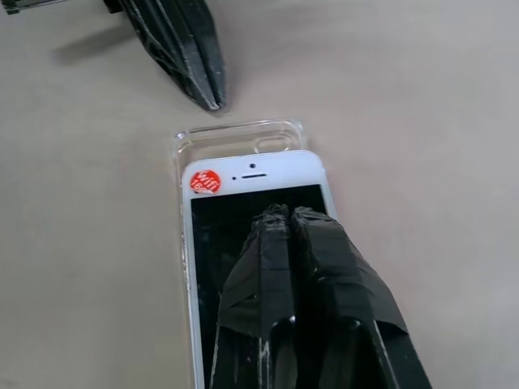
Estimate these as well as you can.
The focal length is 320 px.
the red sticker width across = 1.1 cm
